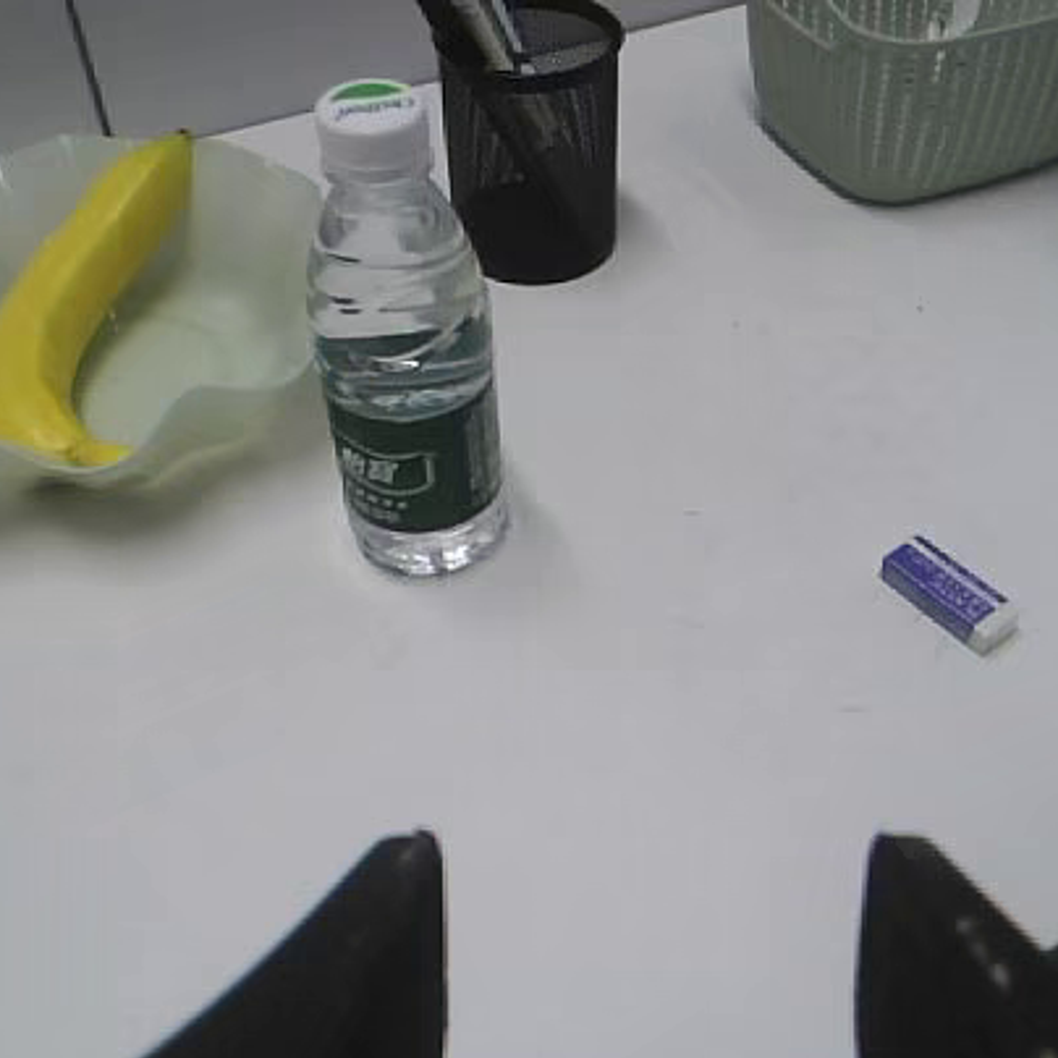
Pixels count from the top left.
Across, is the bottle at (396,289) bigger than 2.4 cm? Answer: Yes.
